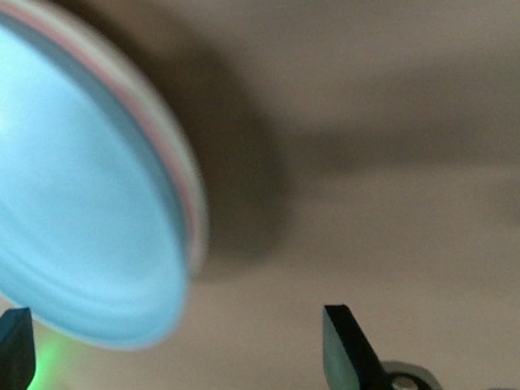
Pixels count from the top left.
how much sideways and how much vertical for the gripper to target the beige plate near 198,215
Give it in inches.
0.2 in to the right, then 0.7 in up

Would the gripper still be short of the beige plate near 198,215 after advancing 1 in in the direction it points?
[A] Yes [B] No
A

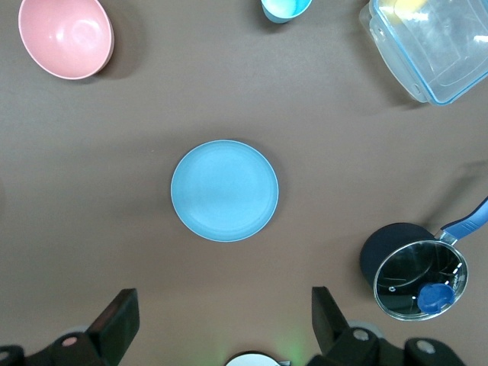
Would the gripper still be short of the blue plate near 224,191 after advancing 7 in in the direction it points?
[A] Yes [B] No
A

